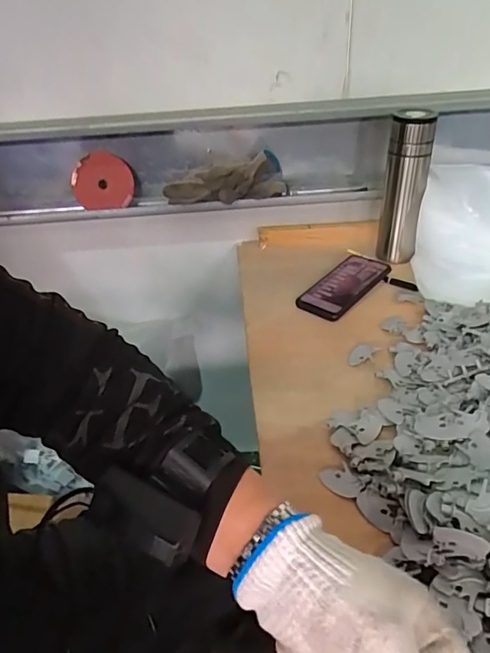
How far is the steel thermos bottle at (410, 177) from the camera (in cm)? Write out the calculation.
Edges: (416, 109), (392, 264)
True span across the view ≈ 25.2 cm
Apparent span = √((416 - 392)² + (264 - 109)²) = 157 px
Focal length ≈ 490 px
Depth = focal length × true span / apparent span = 490 × 25.2 / 157 = 78.6 cm
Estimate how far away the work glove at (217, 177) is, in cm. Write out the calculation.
Edges: (165, 196), (282, 171)
True span across the view ≈ 20.3 cm
Apparent span = √((282 - 165)² + (196 - 171)²) = 120 px
Depth = focal length × true span / apparent span = 490 × 20.3 / 120 = 82.9 cm
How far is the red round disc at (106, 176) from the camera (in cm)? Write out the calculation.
Edges: (70, 181), (135, 181)
True span across the view ≈ 10.9 cm
Apparent span = 135 - 70 = 65 px
Depth = focal length × true span / apparent span = 490 × 10.9 / 65 = 82.2 cm
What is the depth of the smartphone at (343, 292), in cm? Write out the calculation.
Edges: (312, 314), (375, 260)
True span across the view ≈ 13.0 cm
Apparent span = √((375 - 312)² + (314 - 260)²) = 83 px
Depth = focal length × true span / apparent span = 490 × 13.0 / 83 = 76.7 cm
